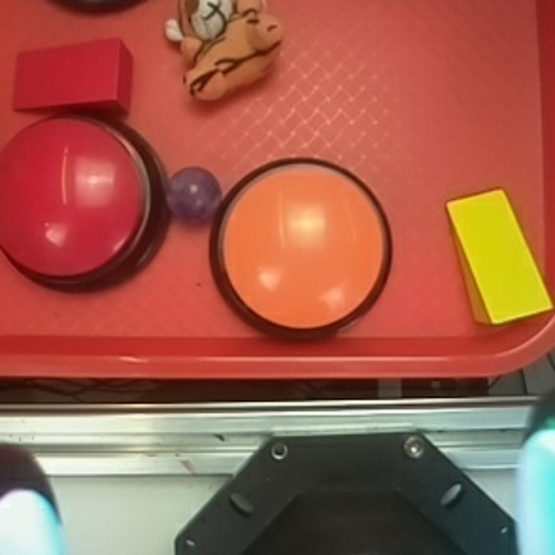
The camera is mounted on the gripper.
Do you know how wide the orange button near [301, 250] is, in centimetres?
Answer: 8.0
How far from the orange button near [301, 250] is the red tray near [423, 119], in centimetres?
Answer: 9.6
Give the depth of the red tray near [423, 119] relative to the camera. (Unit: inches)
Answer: 12.1
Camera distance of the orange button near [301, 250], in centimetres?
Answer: 26.9
